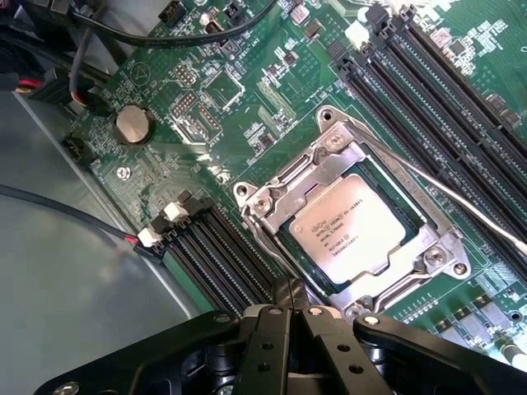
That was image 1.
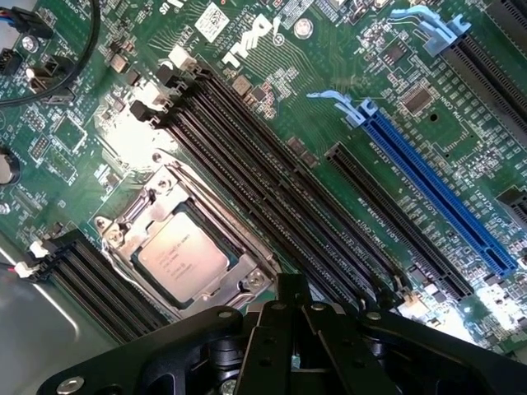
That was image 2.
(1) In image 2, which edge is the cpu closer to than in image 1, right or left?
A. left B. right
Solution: A. left
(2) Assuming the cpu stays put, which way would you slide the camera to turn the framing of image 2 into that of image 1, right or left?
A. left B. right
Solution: A. left
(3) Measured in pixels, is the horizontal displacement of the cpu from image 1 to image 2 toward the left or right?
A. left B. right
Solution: A. left
